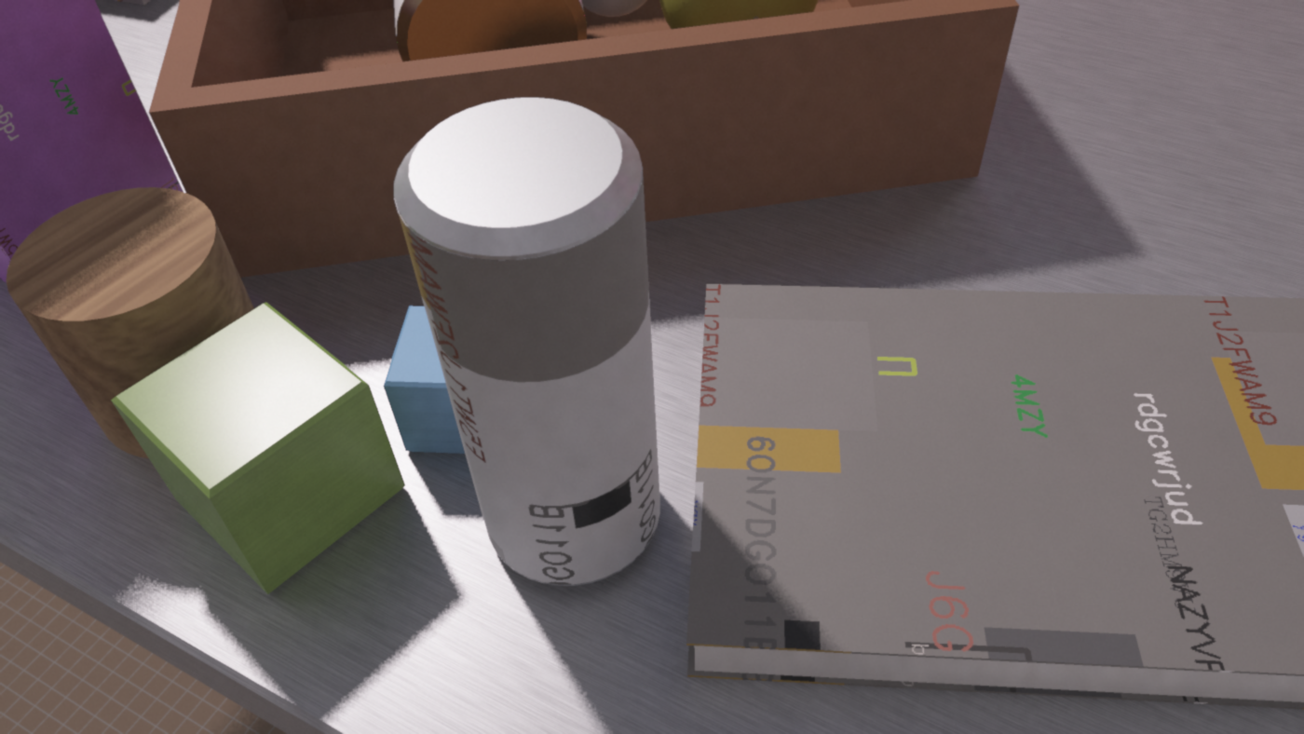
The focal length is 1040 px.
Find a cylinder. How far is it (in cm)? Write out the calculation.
Location: (125, 292)
Endpoints: (58, 366), (227, 250)
Apparent size = √((227 - 58)² + (366 - 250)²) = 205 px
True size ≈ 5.9 cm
Depth = focal length × true size / apparent size = 1040 × 5.9 / 205 = 29.9 cm
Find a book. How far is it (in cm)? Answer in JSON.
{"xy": [1001, 493], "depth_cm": 29.5}
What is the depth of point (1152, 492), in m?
0.29
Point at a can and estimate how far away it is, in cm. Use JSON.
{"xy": [542, 327], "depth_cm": 22.0}
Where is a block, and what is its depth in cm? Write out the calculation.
Location: (264, 442)
Endpoints: (196, 345), (344, 533)
Apparent size = √((344 - 196)² + (533 - 345)²) = 239 px
True size ≈ 6.9 cm
Depth = focal length × true size / apparent size = 1040 × 6.9 / 239 = 30.0 cm
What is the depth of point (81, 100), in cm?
37.5
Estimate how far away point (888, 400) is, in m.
0.32
